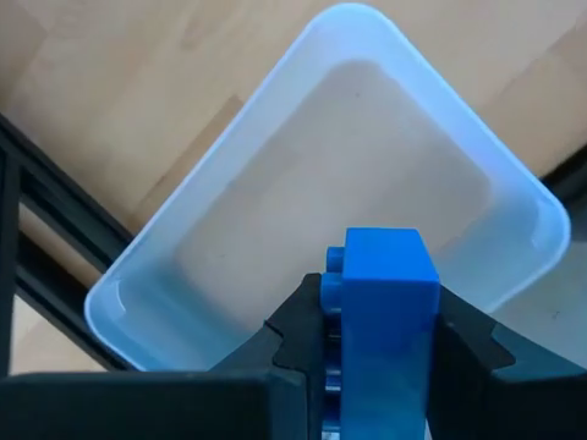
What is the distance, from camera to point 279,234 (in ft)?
0.776

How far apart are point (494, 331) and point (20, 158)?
0.266 m

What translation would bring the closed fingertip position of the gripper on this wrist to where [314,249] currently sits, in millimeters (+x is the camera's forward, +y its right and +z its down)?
(127, -6, -2)

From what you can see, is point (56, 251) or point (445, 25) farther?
point (56, 251)

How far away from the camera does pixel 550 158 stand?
0.646ft

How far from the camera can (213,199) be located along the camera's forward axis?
0.238 m

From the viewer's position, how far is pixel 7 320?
0.159m

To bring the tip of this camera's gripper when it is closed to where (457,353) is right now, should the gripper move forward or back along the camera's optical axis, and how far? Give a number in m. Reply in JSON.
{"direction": "back", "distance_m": 0.043}

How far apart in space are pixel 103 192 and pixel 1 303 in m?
0.105

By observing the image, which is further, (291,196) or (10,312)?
(291,196)

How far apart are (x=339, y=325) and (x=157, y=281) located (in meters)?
0.194

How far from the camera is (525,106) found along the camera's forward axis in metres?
0.192

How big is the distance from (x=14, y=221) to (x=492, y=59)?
243mm

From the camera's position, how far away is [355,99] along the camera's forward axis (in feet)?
0.675

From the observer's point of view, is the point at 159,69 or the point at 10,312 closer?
the point at 10,312

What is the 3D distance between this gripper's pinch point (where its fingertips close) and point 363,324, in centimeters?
3.3

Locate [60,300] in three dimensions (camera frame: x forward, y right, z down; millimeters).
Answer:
(268, -151, 52)

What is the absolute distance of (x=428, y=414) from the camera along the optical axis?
0.079 m

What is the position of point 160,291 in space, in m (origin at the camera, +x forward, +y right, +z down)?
(0.250, -0.081, 0.044)

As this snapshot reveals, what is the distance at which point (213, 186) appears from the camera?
23.3 cm

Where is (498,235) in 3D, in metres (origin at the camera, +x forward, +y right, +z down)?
(0.202, 0.109, 0.008)

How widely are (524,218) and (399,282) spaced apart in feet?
0.506

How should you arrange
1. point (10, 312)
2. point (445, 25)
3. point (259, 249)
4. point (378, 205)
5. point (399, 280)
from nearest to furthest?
1. point (399, 280)
2. point (10, 312)
3. point (445, 25)
4. point (378, 205)
5. point (259, 249)

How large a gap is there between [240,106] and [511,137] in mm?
146

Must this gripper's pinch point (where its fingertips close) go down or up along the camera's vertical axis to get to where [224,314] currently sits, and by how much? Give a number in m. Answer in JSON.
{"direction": "down", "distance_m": 0.041}

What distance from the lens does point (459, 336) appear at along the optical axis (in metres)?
0.066

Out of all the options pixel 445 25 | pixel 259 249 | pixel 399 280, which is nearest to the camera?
pixel 399 280
